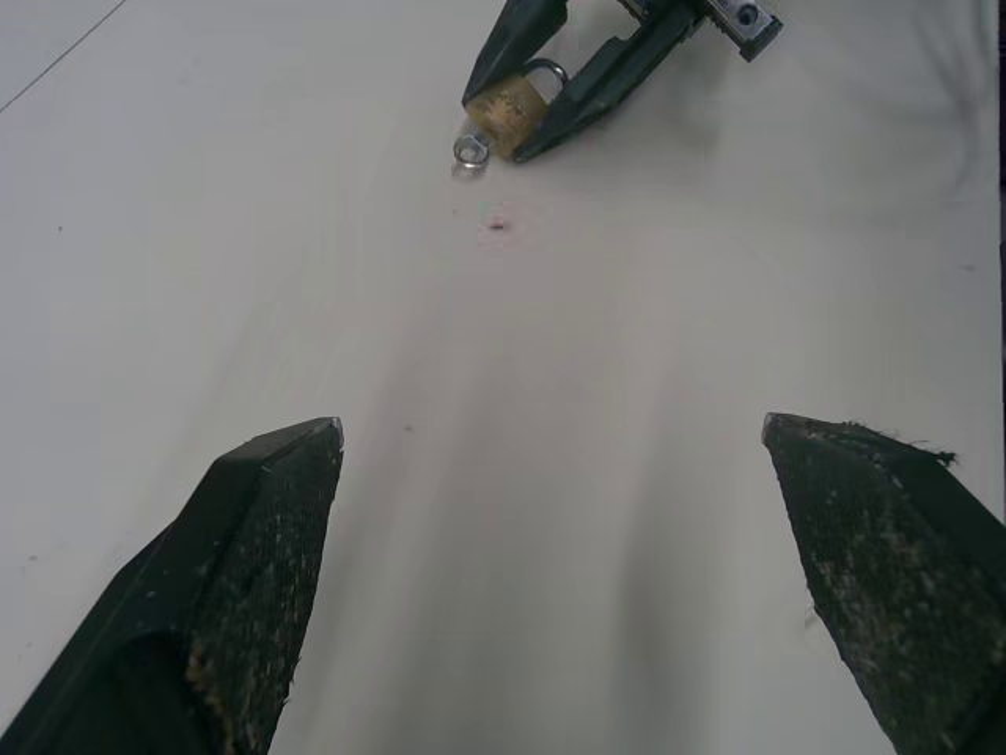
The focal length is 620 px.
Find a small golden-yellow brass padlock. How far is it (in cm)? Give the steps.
Location: (508, 110)
Endpoints: (486, 131), (537, 93)
Size in pixels = sqrt((537 - 486)**2 + (131 - 93)**2) = 64 px
Real size ~ 2.2 cm
Distance = focal length * real size / size in pixels = 620 * 2.2 / 64 = 21.3 cm
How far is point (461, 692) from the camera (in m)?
0.14
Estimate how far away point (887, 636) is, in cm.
7.1
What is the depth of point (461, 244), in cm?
20.9
